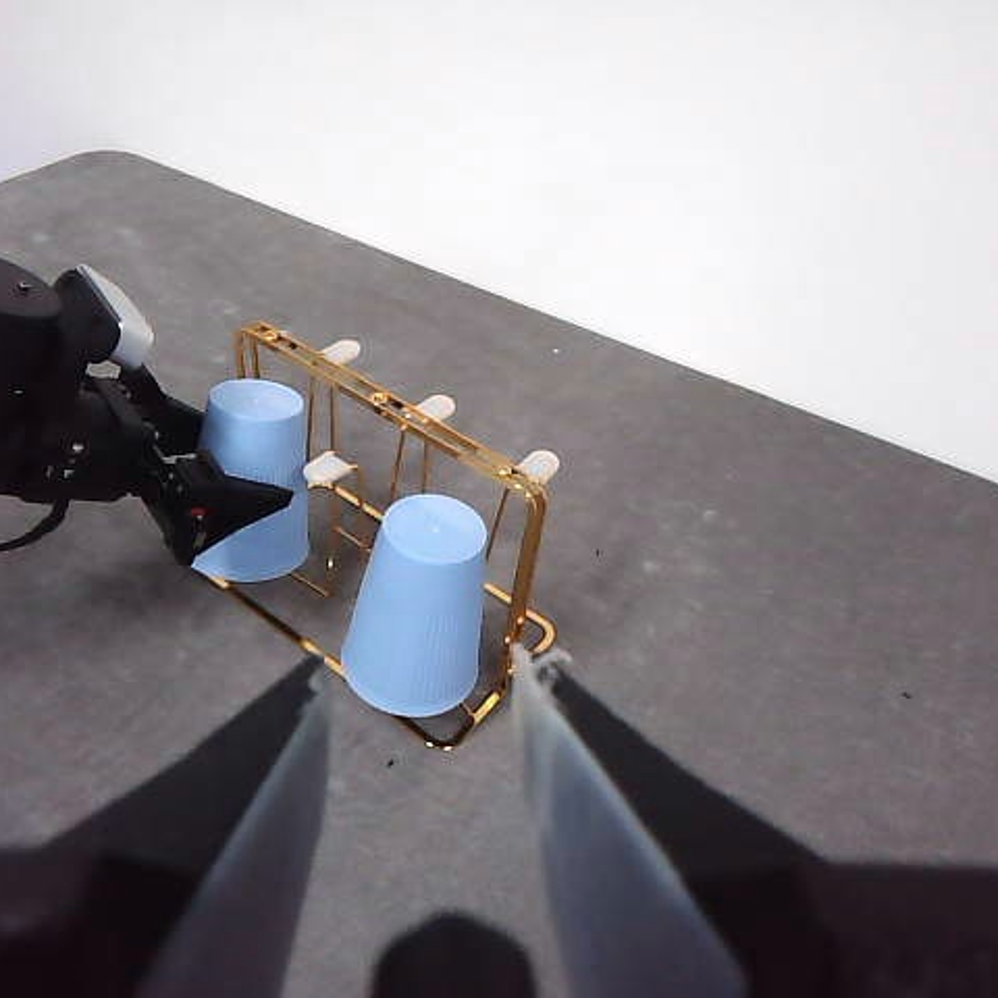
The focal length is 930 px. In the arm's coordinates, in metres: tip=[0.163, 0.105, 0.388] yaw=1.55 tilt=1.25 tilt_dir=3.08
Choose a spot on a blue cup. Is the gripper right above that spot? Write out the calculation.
Blue cup: pixel (412, 639)
Spot straight below the gripper: below the image
Offset right in the image ≈ 0.020 m
Offset up in the image ≈ 0.243 m
Image right, in the arm's axes = (cos(yaw), sin(yaw)) = (cos(1.55), sin(1.55)) = (0.021, 1.000)
Image up, in the arm's axes = (-sin(yaw), cos(yaw)) = (-1.000, 0.021)
Move = offset right * image right + offset up * image up = 0.020 * (0.021, 1.000) + 0.243 * (-1.000, 0.021) = (-0.243, 0.025) m
Target = tip + move = (0.163, 0.105) + (-0.243, 0.025) = (-0.080, 0.130) m
Length of the move = sqrt((-0.243)^2 + 0.025^2) = 0.244 m
Lined up (within 0.02 m)? 0.244 >= 0.02, so no
